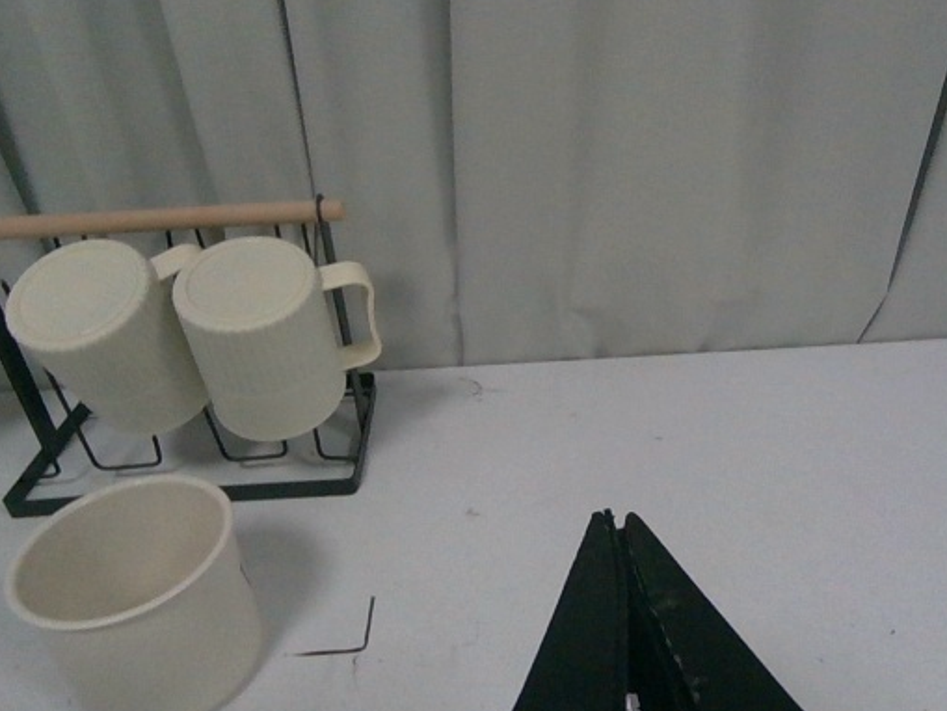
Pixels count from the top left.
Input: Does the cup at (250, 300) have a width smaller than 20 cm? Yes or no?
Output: Yes
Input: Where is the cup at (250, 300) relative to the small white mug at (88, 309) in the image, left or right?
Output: Right
